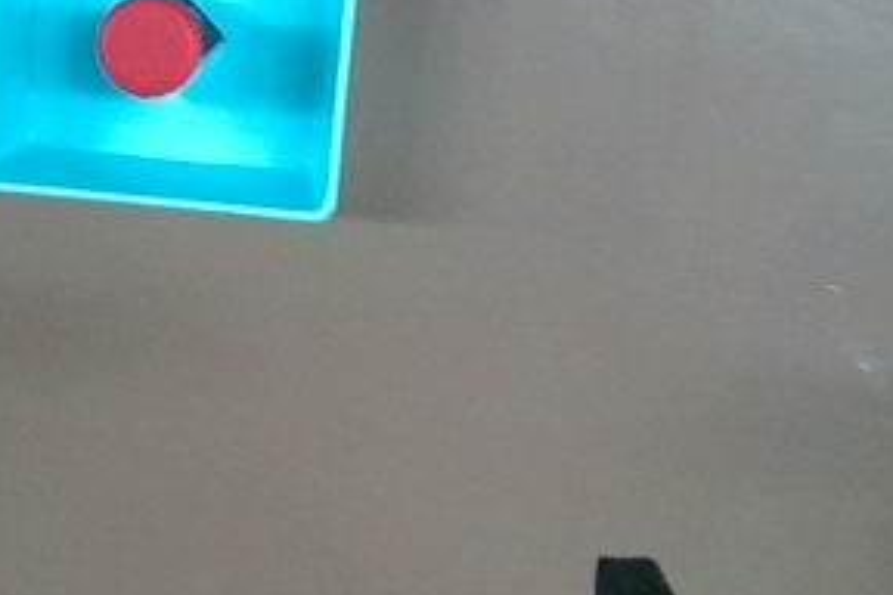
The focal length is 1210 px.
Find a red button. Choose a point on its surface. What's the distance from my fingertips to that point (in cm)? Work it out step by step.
Where the fingertips would meet: pixel (247, 591), depth ~ 16.4 cm
Red button: pixel (150, 32), depth ~ 44.6 cm
Forward = object depth - fingertip depth = 44.6 - 16.4 = 28.2 cm
Right of the fingertips ~ -5.4 cm
Down from the fingertips ~ -10.1 cm
Straight-line distance = sqrt(forward**2 + right**2 + down**2) = sqrt(28.2**2 + (-5.4)**2 + (-10.1)**2) = 30.4 cm
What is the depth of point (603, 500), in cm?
54.6
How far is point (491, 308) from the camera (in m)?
0.536
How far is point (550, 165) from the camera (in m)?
0.528
